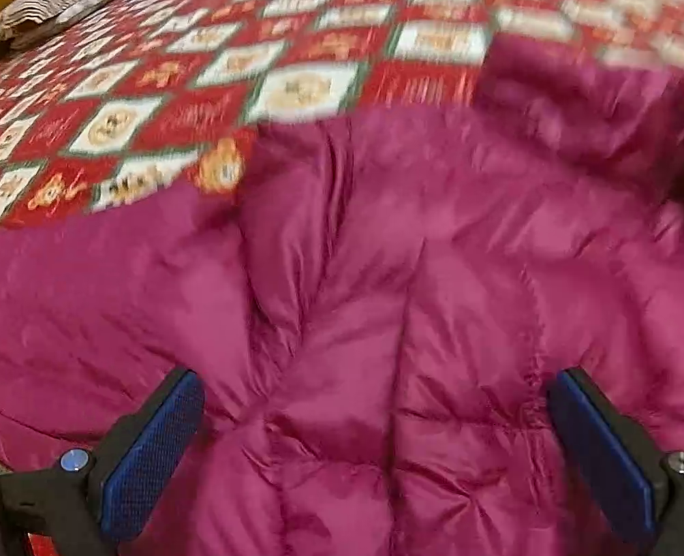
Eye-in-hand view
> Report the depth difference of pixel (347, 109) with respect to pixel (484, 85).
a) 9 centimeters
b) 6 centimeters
b)
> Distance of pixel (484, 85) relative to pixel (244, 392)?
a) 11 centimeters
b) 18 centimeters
b)
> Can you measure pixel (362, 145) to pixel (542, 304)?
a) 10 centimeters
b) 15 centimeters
a)
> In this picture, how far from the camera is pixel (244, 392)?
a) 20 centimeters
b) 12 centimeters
b)
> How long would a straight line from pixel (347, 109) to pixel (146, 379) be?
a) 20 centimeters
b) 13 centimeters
a)
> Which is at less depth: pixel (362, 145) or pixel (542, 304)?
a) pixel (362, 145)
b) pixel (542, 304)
b)
